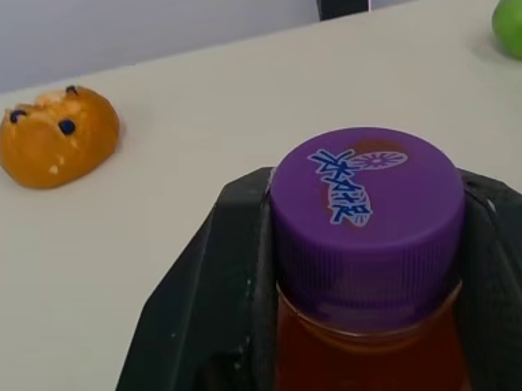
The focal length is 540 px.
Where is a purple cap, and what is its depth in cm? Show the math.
Pixel: (366, 200)
Edges: (275, 230), (461, 230)
Span in pixels = 461 − 275 = 186 px
True span ≈ 2.7 cm
Distance from the camera = focal length × true span ÷ span in pixels = 540 × 2.7 ÷ 186 = 7.8 cm
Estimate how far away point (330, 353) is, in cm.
8.3
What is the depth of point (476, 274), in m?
0.077
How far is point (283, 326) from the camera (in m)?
0.086
